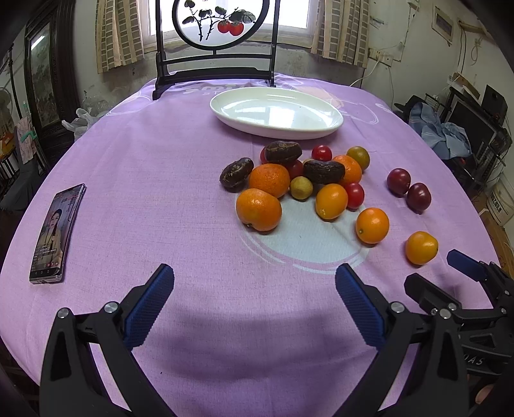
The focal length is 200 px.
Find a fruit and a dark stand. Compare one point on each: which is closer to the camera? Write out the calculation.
Fruit: at (257, 209), depth ≈ 16.9 cm
Dark stand: at (166, 80), depth ≈ 48.1 cm
Comparison: 16.9 < 48.1
Closer to the camera: fruit
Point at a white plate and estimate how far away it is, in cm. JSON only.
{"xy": [277, 113], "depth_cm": 36.7}
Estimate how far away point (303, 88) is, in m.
0.505
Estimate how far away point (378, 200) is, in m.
0.228
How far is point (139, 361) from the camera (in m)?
0.103
